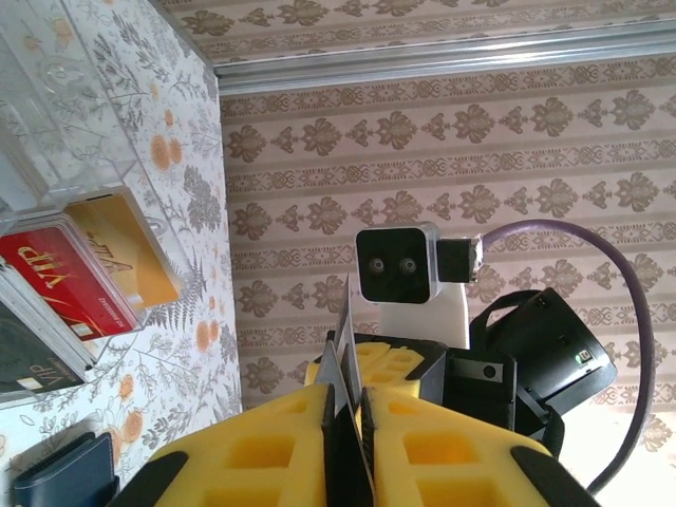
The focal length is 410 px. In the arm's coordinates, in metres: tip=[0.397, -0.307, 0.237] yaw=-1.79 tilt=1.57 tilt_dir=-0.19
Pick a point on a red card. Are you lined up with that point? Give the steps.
Red card: pixel (58, 280)
Where the gripper would land if lowered straight down: (349, 404)
Gap right in the picture: about 0.014 m (measured in the arm's xy plane; from this camera angle, the point appears left of the landing spot)
Gap up in the picture: about 0.122 m
Picture right, in the arm's axes = (cos(yaw), sin(yaw)) = (cos(-1.79), sin(-1.79)) = (-0.217, -0.976)
Picture up, in the arm's axes = (-sin(yaw), cos(yaw)) = (0.976, -0.217)
Move = gap right * picture right + gap up * picture up = 0.014 * (-0.217, -0.976) + 0.122 * (0.976, -0.217) = (0.116, -0.040) m
Target = tip + move = (0.397, -0.307) + (0.116, -0.040) = (0.513, -0.347) m
Length of the move = sqrt(0.116^2 + (-0.040)^2) = 0.123 m
Lined up (within 0.02 m)? 0.123 >= 0.02, so no
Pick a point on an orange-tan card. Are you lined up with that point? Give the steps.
Orange-tan card: pixel (132, 248)
Where the gripper would land if lowered straight down: (349, 404)
Gap right in the picture: about 0.011 m (measured in the arm's xy plane; from this camera angle, the point appears left of the landing spot)
Gap up in the picture: about 0.150 m
Picture right, in the arm's axes = (cos(yaw), sin(yaw)) = (cos(-1.79), sin(-1.79)) = (-0.217, -0.976)
Picture up, in the arm's axes = (-sin(yaw), cos(yaw)) = (0.976, -0.217)
Move = gap right * picture right + gap up * picture up = 0.011 * (-0.217, -0.976) + 0.150 * (0.976, -0.217) = (0.144, -0.043) m
Target = tip + move = (0.397, -0.307) + (0.144, -0.043) = (0.541, -0.350) m
Length of the move = sqrt(0.144^2 + (-0.043)^2) = 0.150 m
Lined up (within 0.02 m)? 0.150 >= 0.02, so no
